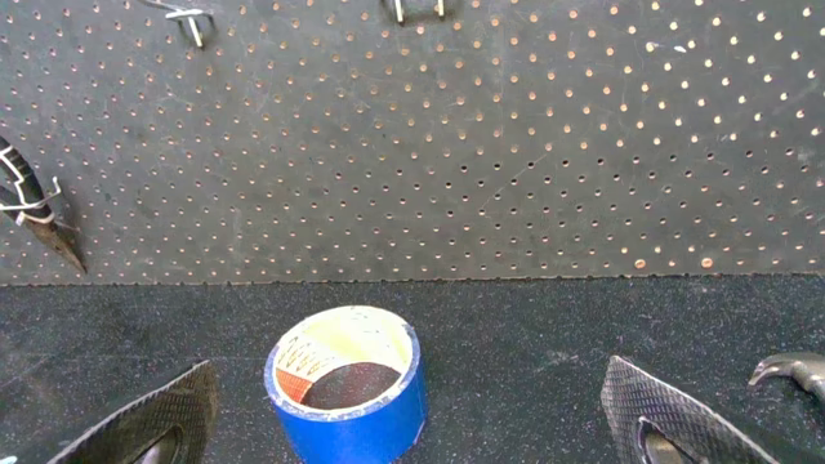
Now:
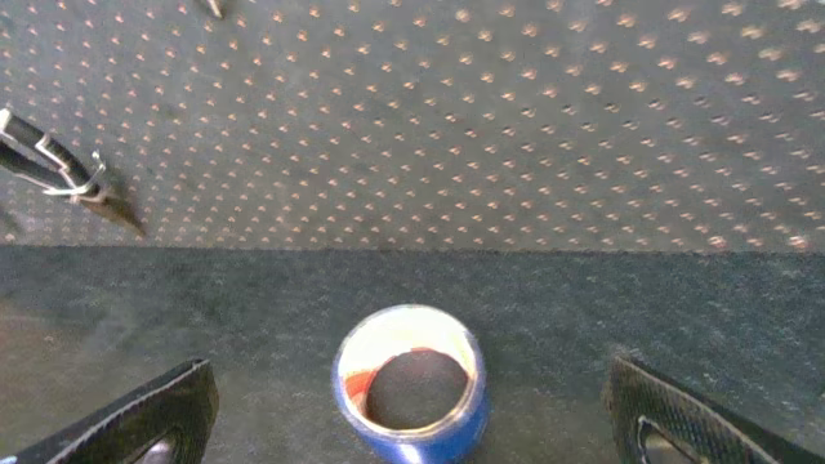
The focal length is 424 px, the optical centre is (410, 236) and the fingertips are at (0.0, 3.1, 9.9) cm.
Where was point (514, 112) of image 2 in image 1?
[449, 135]
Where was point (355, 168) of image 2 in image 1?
[308, 191]
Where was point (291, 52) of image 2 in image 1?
[260, 79]
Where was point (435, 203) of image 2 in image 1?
[382, 227]
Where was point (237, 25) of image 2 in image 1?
[215, 55]
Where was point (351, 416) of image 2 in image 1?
[281, 399]
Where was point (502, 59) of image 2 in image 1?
[436, 88]
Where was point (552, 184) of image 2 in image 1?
[489, 207]
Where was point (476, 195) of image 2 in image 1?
[420, 218]
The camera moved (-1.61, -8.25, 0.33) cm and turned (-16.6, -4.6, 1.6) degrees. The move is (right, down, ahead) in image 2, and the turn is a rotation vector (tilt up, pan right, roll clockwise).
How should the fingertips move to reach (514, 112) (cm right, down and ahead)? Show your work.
Match in image 1: (449, 135)
Lens distortion: small
With the camera's turn undone = (449, 135) rotated by (16.6, 4.6, -1.6) degrees = (486, -13)
Parallax in y = -13 - 112 = -125 px
Pixels from centre = -13 - 236 = -249 px
Depth = (focal length · move down - pixels from centre · move ahead) / parallax = (424 · (-8.25) - (-249) · 0.33) / (-125) = (-3498 - (-82.17)) / (-125) = -3415.83 / (-125) = 27.3 cm
Right of the camera = (x - centre x) · depth / focal length = (514 - 410) · 27.3 / 424 = 6.7 cm
Down from the camera = (y - centre y) · depth / focal length = (112 - 236) · 27.3 / 424 = -8.0 cm
From the fingertips = (right, down, depth) - fingertips = (6.7, -8.0, 27.3) - (0.0, 3.1, 9.9) = (6.7, -11.1, 17.4) cm
Is that point where the fingertips would close? no
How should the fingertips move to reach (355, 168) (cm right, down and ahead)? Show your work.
Match in image 1: (308, 191)
Lens distortion: small
With the camera's turn undone = (308, 191) rotated by (16.6, 4.6, -1.6) degrees = (334, 64)
Parallax in y = 64 - 168 = -104 px
Pixels from centre = 64 - 236 = -172 px
Depth = (focal length · move down - pixels from centre · move ahead) / parallax = (424 · (-8.25) - (-172) · 0.33) / (-104) = (-3498 - (-56.76)) / (-104) = -3441.24 / (-104) = 33.1 cm
Right of the camera = (x - centre x) · depth / focal length = (355 - 410) · 33.1 / 424 = -4.3 cm
Down from the camera = (y - centre y) · depth / focal length = (168 - 236) · 33.1 / 424 = -5.3 cm
From the fingertips = (right, down, depth) - fingertips = (-4.3, -5.3, 33.1) - (0.0, 3.1, 9.9) = (-4.3, -8.4, 23.2) cm
Is that point where the fingertips would close? no
